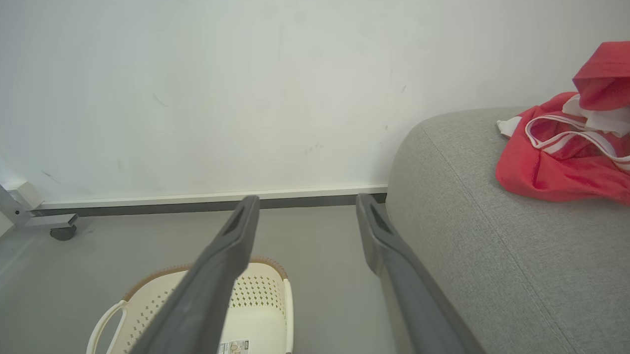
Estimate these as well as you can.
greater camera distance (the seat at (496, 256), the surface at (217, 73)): The surface at (217, 73).
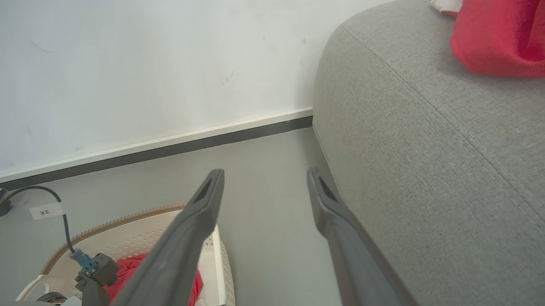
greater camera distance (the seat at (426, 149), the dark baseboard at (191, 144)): The dark baseboard.
